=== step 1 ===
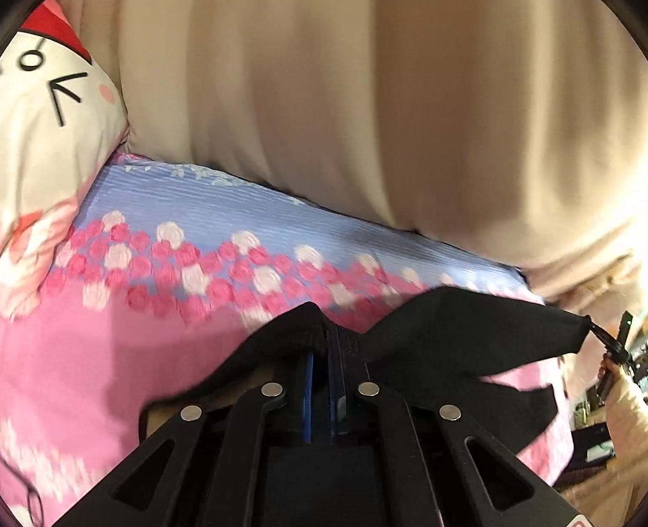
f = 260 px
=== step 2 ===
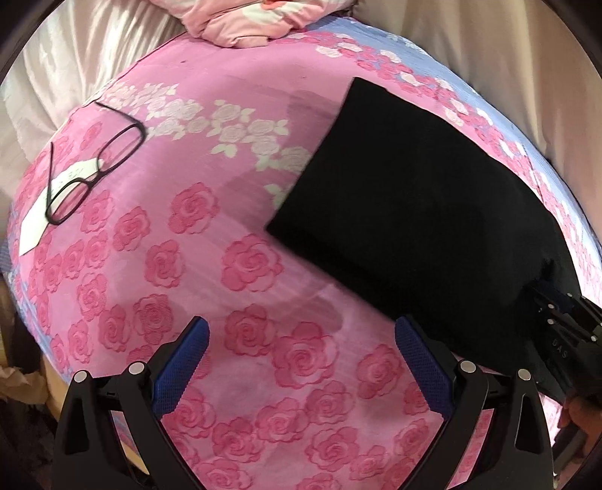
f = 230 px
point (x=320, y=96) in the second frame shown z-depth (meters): 0.189
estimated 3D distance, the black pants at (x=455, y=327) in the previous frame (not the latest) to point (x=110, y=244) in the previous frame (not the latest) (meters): 0.395
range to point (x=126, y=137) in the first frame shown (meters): 0.244
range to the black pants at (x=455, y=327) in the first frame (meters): 0.237
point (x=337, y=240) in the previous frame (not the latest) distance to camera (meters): 0.398
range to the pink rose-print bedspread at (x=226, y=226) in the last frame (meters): 0.139
